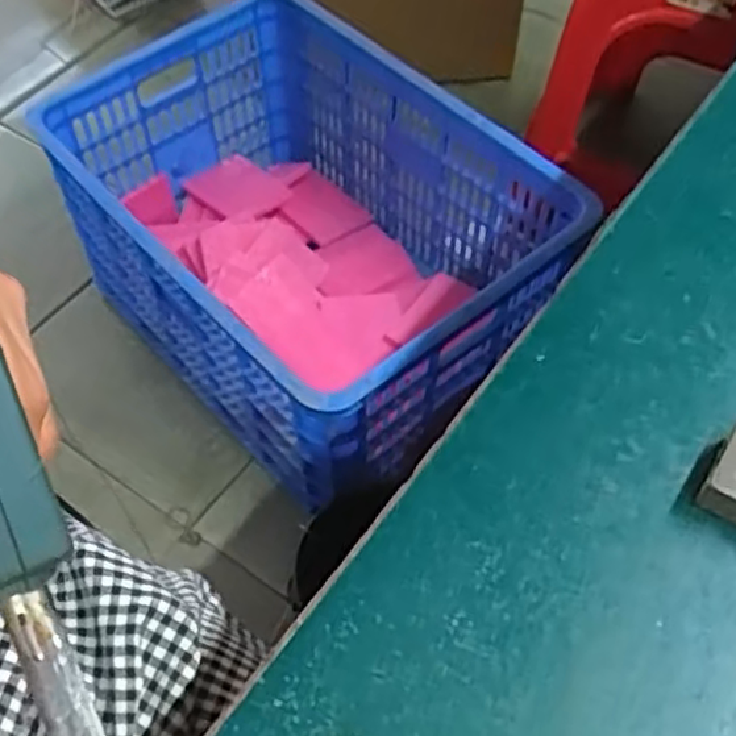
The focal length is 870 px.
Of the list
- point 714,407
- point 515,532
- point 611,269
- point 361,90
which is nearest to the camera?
point 515,532

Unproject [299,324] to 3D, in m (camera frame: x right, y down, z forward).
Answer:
(-0.087, -0.054, 1.109)

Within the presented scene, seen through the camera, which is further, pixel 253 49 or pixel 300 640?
pixel 253 49

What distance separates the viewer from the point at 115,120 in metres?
1.101

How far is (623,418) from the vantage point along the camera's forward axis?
1.123ft

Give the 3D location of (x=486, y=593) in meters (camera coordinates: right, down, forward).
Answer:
(0.042, 0.079, 0.303)

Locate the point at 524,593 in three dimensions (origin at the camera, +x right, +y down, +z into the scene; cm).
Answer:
(5.5, 7.9, 30.3)

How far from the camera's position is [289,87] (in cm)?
122.2

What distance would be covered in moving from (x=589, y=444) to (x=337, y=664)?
0.127 metres

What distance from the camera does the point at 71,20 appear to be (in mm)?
1562

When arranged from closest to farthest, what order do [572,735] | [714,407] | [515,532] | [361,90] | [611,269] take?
[572,735] → [515,532] → [714,407] → [611,269] → [361,90]

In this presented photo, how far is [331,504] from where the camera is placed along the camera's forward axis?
2.938 feet

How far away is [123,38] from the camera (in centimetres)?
156.1

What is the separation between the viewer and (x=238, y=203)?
4.001 ft

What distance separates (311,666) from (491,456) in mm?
106

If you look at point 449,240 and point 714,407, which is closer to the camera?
point 714,407

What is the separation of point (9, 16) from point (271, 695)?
5.475ft

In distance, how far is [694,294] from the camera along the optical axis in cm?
37.9

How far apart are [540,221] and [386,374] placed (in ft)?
1.062

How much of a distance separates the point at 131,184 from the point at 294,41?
0.930ft

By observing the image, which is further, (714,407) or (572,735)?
(714,407)

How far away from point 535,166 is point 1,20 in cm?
115.4

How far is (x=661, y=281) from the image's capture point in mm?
385
